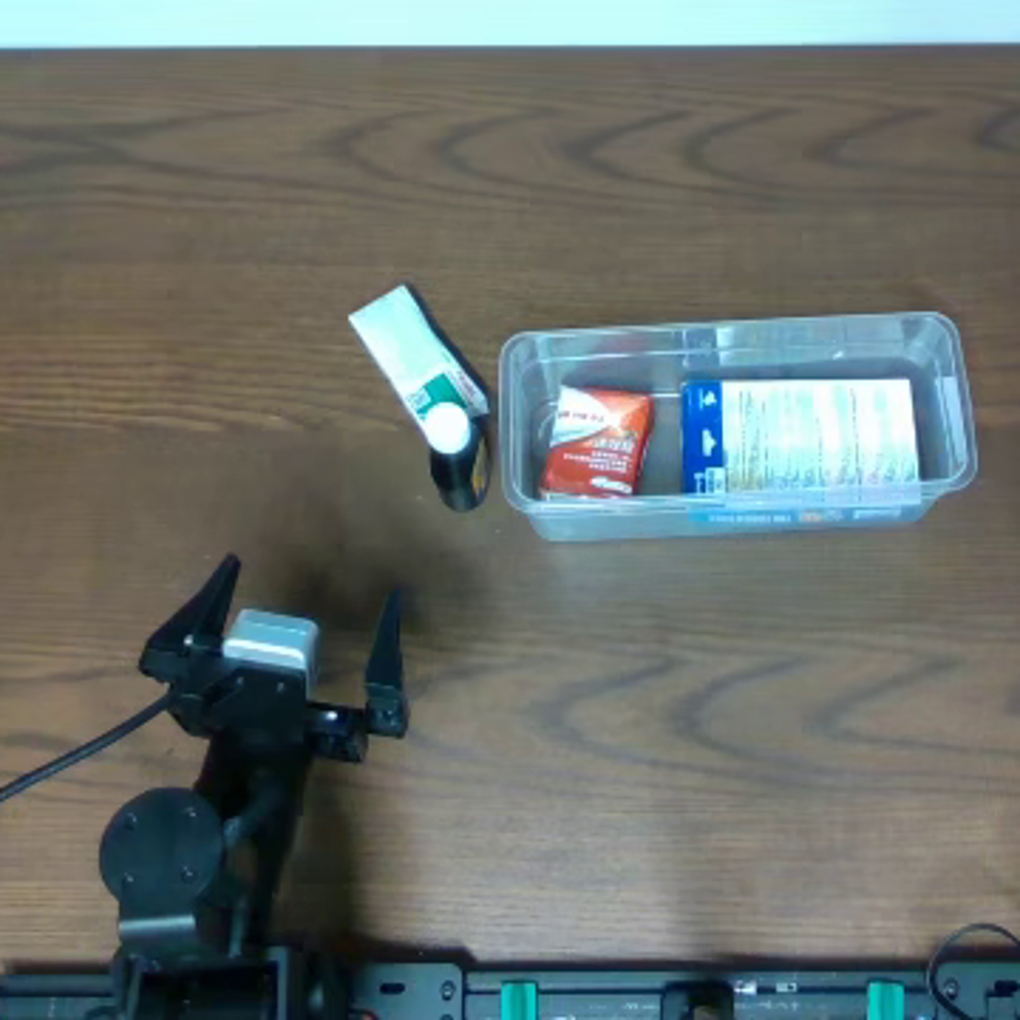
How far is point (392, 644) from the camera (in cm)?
72.1
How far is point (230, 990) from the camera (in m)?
0.636
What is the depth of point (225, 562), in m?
0.744
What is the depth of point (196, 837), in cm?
59.4
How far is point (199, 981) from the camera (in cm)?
64.4
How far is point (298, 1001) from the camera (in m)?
0.664
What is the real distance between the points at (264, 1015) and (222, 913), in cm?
5.5
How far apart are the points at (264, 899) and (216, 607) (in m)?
0.175
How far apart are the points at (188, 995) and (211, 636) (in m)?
0.203
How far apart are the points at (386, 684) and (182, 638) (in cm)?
11.3
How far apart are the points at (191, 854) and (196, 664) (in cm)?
13.1
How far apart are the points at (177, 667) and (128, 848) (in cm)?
12.6
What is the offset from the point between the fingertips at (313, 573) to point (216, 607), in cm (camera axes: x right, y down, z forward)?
-5.4, 1.9, -0.7
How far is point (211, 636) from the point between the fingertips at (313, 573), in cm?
6.8
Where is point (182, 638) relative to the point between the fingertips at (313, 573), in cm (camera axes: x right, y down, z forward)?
-5.7, 3.2, -5.7
